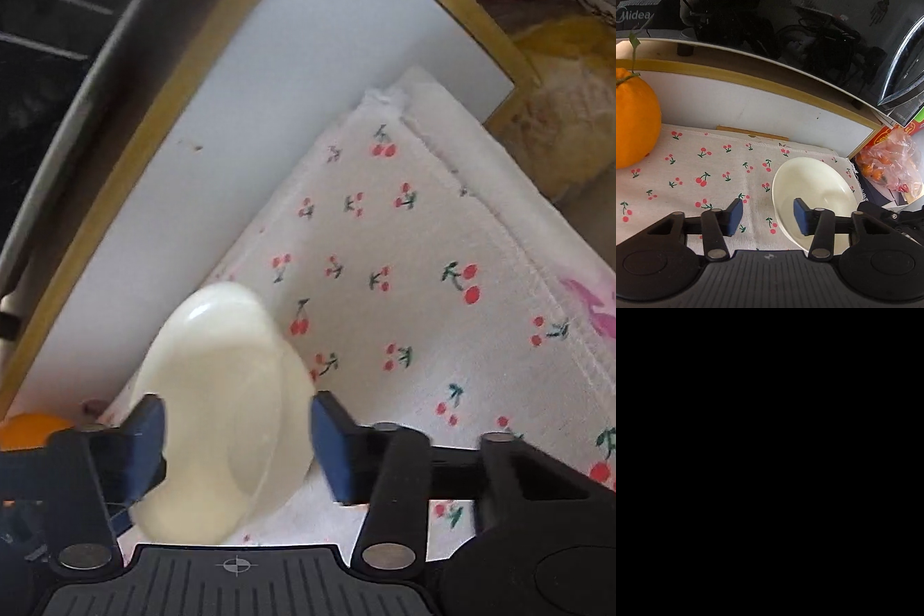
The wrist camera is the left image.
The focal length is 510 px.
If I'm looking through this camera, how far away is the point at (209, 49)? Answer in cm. 23 centimetres.
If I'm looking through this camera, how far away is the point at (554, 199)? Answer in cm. 43 centimetres.
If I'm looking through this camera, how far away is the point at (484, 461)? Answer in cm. 8 centimetres.
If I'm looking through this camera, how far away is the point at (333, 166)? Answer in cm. 24 centimetres.
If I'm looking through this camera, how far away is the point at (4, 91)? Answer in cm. 18 centimetres.
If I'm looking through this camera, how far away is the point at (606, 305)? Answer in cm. 13 centimetres.
